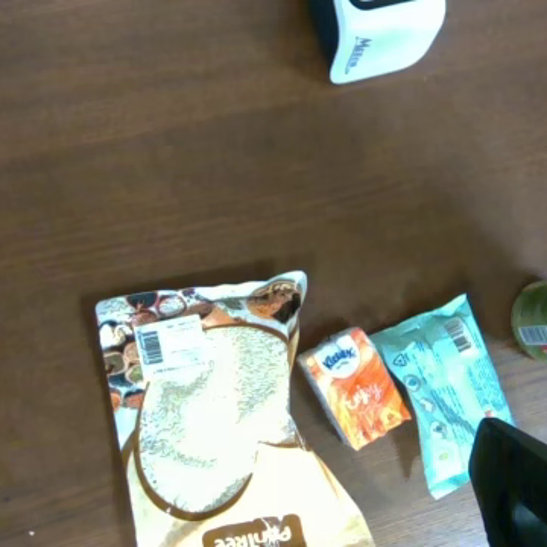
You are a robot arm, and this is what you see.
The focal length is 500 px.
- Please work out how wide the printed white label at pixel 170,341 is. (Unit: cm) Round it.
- Approximately 5 cm.
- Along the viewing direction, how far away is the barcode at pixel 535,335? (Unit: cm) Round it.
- Approximately 37 cm.
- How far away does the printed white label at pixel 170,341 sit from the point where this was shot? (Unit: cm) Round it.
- Approximately 36 cm.
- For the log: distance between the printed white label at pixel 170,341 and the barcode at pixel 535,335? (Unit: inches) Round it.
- Approximately 11 in.
